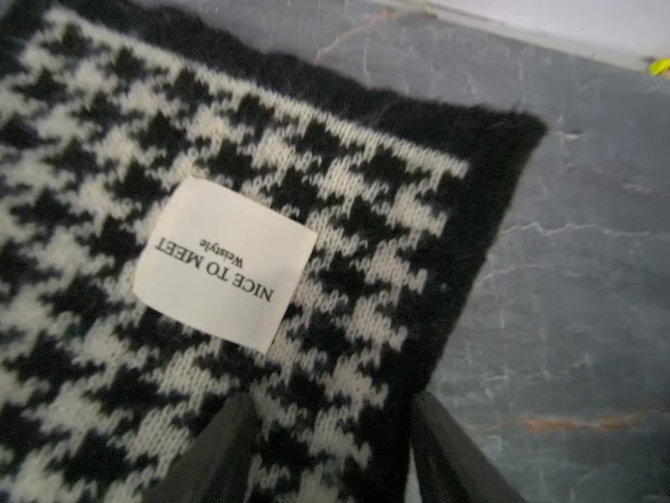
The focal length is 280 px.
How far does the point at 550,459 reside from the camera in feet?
0.414

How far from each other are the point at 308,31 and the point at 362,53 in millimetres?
34

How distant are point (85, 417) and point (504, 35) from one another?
262mm

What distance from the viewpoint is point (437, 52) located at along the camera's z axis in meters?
0.164

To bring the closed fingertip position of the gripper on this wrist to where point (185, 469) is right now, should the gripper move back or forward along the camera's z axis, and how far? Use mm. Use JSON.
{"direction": "back", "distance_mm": 35}

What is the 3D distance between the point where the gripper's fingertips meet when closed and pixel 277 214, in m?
0.064

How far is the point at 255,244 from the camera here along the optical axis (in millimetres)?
99

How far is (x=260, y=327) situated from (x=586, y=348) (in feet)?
0.491

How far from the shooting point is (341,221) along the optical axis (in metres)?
0.104

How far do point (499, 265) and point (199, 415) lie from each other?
142 mm

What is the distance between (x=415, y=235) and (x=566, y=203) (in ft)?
0.340

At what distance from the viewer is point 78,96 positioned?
0.340ft

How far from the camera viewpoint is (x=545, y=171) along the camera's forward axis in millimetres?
153

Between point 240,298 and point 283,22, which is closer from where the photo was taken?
point 240,298

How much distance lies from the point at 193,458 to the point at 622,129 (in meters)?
0.242

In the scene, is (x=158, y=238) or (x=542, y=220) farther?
(x=542, y=220)

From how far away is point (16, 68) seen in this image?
4.02 inches

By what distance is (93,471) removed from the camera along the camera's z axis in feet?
0.278

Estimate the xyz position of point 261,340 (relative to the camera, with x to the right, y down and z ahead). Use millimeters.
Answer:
(-25, 28, 95)

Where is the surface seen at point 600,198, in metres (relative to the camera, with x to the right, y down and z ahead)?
(0.139, -0.026, 0.152)

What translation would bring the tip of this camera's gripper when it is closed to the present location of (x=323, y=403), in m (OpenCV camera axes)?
(-0.001, -0.003, -0.004)

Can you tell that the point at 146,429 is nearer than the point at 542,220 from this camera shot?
Yes

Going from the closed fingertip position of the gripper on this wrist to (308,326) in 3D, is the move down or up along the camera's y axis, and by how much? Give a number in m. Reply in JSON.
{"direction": "up", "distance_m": 0.025}

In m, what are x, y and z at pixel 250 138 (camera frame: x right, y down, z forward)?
(-0.033, -0.041, 0.107)

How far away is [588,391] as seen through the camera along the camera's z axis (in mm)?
133
